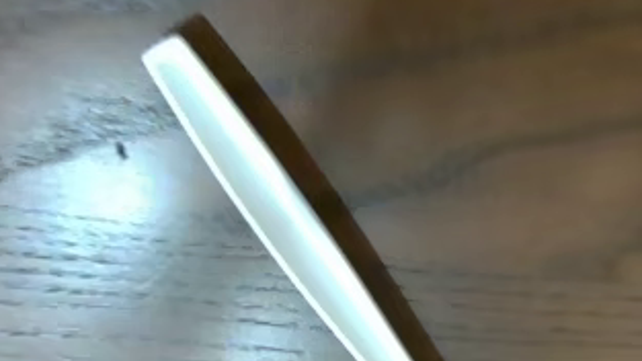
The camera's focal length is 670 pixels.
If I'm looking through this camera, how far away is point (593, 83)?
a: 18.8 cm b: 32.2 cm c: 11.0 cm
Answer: c
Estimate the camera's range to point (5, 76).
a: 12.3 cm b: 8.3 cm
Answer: a
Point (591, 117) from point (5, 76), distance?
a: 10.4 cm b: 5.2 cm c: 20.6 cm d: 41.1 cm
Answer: a
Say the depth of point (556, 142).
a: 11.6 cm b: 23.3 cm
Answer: a
